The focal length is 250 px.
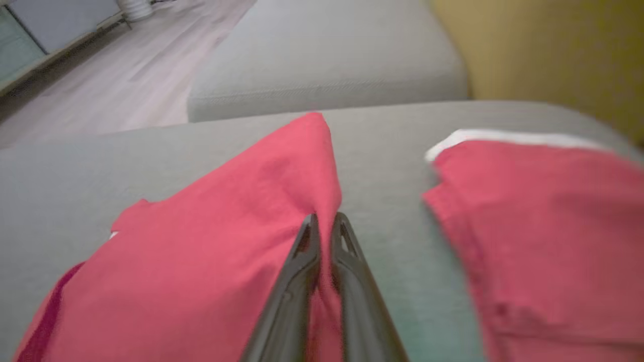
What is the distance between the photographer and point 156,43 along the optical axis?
1820 mm

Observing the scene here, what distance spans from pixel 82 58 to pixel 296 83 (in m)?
2.608

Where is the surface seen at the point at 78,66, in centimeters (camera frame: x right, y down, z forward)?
(-187.4, -103.7, 180.2)

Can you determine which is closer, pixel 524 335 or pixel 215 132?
pixel 524 335

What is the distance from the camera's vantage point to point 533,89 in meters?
0.358

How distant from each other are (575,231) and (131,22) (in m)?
3.564

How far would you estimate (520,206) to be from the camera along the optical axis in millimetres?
141

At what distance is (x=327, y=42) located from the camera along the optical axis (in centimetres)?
46.9

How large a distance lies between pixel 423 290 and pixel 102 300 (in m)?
0.190

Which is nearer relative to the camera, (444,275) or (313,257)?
(313,257)

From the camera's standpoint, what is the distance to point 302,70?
438 millimetres

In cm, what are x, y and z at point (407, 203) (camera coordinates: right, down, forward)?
(6.8, 0.2, 19.9)

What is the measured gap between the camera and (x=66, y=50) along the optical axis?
5.590 ft

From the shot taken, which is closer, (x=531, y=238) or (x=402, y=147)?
(x=531, y=238)

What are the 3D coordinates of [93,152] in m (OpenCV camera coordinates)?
(-0.299, -0.063, 0.314)

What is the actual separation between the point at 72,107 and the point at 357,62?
5.799 feet

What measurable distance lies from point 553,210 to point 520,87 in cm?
33.6

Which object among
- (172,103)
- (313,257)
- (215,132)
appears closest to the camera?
(313,257)

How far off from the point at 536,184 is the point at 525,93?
0.325 metres

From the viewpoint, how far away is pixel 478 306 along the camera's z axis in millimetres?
147

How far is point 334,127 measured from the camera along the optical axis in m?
0.281

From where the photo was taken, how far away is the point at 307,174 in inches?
4.62

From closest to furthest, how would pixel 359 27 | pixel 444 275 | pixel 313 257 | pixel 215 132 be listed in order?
1. pixel 313 257
2. pixel 444 275
3. pixel 215 132
4. pixel 359 27
